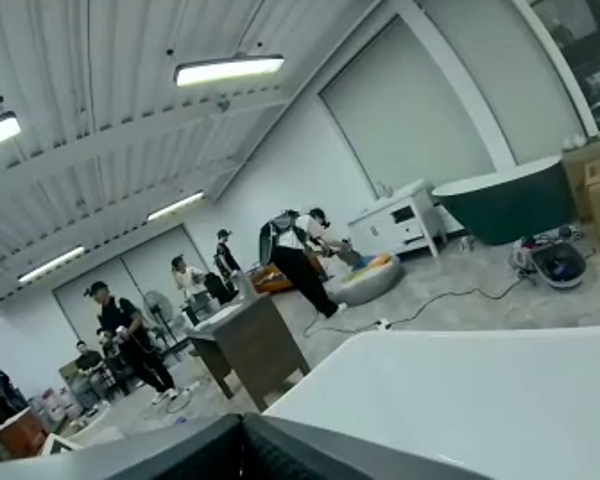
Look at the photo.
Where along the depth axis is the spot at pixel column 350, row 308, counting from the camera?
285.7 cm from the camera.
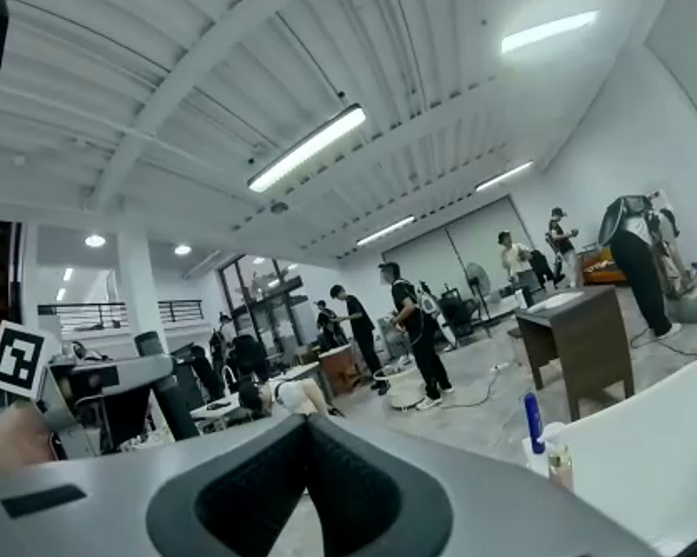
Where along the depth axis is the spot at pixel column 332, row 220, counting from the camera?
429.7 cm from the camera.
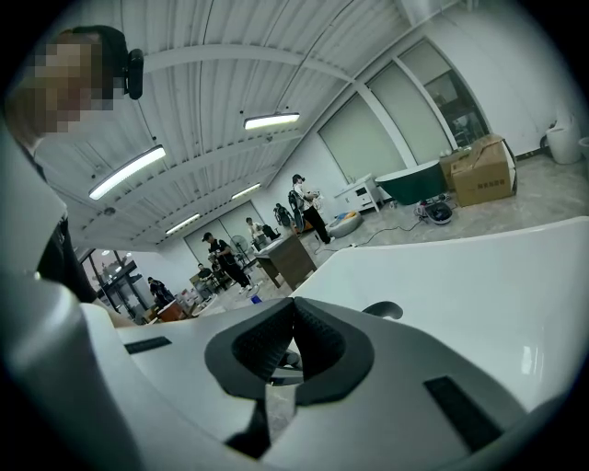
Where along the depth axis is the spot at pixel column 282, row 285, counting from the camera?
234.8 cm from the camera.
